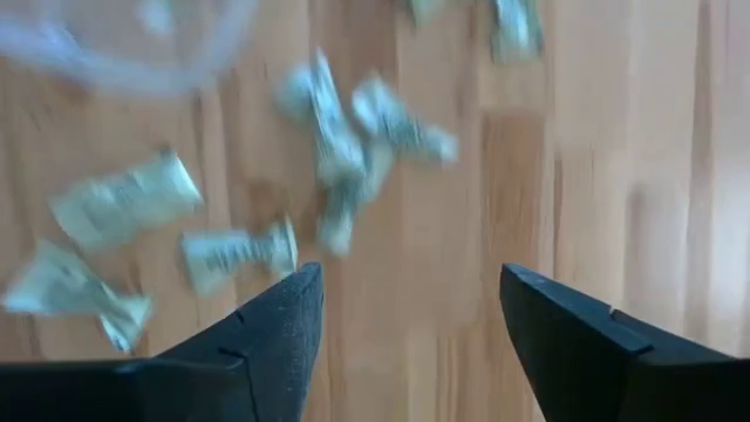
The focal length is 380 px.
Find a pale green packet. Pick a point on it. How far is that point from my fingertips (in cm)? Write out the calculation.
Where the fingertips would meet: at (416, 277), depth ≈ 10.9 cm
Pale green packet: at (59, 288), depth ≈ 17.8 cm
Forward = object depth - fingertip depth = 17.8 - 10.9 = 6.9 cm
Right of the fingertips ≈ -16.3 cm
Down from the fingertips ≈ 1.8 cm
Total distance = √(forward² + right² + down²) = √(6.9² + (-16.3)² + 1.8²) = 17.8 cm
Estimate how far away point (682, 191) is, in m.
0.228
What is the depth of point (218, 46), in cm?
18.0
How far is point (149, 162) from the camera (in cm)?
18.0
